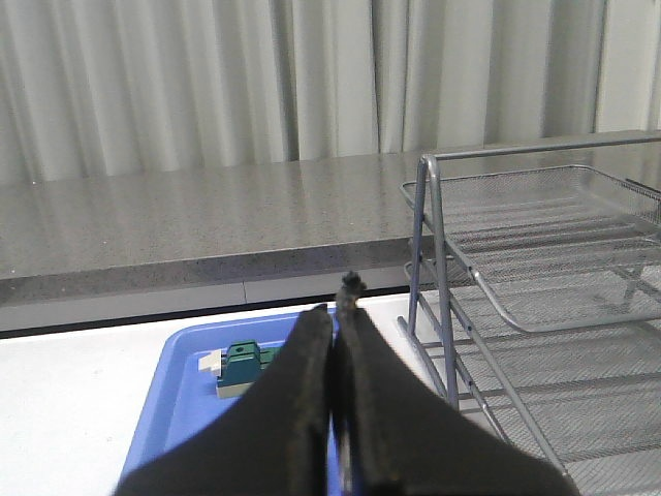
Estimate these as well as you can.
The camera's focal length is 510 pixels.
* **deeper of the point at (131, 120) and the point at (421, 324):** The point at (131, 120).
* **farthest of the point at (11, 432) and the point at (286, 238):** The point at (286, 238).
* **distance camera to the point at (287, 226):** 849 millimetres.
